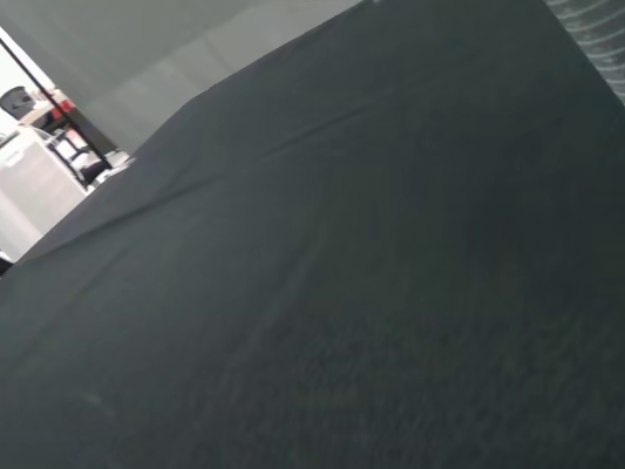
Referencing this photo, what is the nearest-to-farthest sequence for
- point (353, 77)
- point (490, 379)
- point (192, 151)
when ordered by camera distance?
1. point (490, 379)
2. point (353, 77)
3. point (192, 151)

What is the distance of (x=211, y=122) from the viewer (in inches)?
27.15

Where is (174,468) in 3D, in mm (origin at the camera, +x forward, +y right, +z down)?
(229, -44, 74)

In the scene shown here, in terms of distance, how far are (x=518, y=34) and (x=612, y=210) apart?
192 mm

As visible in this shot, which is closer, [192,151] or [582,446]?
[582,446]

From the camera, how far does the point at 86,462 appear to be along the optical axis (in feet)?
0.883

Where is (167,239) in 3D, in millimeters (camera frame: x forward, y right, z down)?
(451, -92, 3)

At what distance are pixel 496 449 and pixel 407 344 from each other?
0.176ft

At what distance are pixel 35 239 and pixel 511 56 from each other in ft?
8.105

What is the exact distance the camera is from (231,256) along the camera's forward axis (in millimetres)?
354

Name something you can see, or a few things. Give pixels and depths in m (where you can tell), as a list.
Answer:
- cloth (328, 327): 0.242 m
- tube (609, 34)

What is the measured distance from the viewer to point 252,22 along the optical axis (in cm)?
144.2

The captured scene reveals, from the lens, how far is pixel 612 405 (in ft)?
0.491

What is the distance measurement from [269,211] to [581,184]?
0.186 meters

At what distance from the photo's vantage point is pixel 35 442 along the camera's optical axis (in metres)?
0.313

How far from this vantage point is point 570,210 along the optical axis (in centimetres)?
21.5

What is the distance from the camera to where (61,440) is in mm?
299

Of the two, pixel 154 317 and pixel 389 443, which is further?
pixel 154 317
